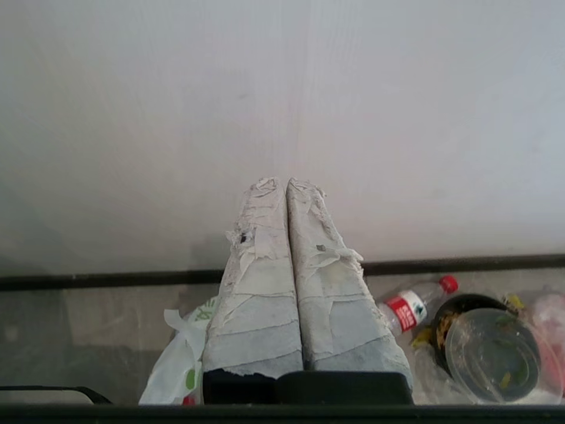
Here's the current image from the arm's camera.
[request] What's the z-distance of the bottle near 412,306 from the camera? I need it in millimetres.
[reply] Roughly 691 millimetres.
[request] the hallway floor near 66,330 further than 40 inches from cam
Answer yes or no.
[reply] No.
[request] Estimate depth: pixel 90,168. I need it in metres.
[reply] Roughly 0.461 metres.
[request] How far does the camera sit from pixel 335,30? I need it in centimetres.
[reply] Roughly 34.0 centimetres.
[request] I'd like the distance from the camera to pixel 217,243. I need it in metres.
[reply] Roughly 0.658 metres.
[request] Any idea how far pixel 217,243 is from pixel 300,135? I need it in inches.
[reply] Roughly 11.4 inches.
